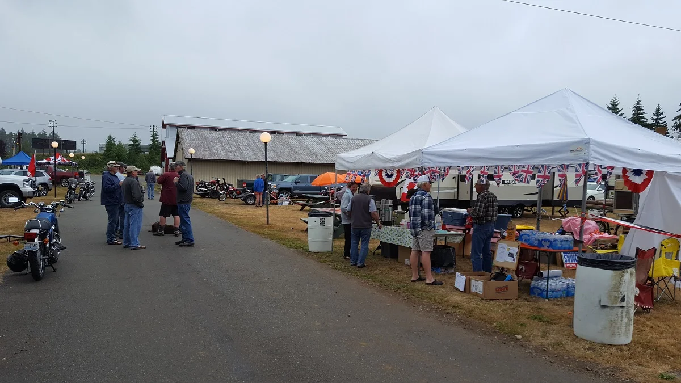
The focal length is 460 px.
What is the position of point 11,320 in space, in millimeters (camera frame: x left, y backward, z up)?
(3843, -5402, -1503)

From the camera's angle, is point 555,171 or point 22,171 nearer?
point 555,171

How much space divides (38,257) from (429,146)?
736 centimetres

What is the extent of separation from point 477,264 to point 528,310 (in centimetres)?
157

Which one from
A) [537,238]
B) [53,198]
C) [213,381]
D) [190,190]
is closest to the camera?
[213,381]

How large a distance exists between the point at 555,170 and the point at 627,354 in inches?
249

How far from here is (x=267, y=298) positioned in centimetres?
651

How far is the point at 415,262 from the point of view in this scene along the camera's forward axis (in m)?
7.76

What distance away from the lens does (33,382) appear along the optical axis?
3.83 meters

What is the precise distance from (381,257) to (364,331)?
4.84 metres

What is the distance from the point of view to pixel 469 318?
5953 mm

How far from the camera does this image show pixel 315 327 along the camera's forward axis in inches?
211

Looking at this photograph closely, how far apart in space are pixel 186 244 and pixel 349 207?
4185 millimetres

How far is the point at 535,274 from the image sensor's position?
24.5 feet

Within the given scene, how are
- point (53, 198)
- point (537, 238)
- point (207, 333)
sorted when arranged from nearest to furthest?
point (207, 333), point (537, 238), point (53, 198)

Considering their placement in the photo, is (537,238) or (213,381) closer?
(213,381)

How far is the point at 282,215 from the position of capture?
19141 millimetres

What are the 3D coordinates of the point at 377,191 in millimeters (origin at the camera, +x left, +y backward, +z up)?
(-1660, -21000, 0)

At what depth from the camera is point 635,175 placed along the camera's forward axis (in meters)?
8.88

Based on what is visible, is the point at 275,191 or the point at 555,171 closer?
the point at 555,171

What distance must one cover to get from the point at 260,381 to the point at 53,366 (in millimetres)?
1907

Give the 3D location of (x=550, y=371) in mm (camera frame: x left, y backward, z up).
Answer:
(-1951, -4309, -1679)

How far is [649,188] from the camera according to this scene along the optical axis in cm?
863
